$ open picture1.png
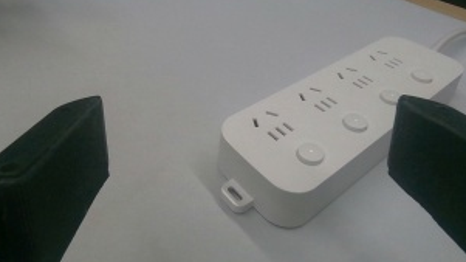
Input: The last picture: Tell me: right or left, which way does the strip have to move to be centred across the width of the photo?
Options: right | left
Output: left
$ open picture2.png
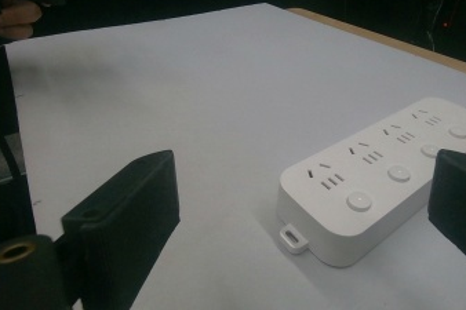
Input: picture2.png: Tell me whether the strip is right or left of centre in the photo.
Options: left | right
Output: right
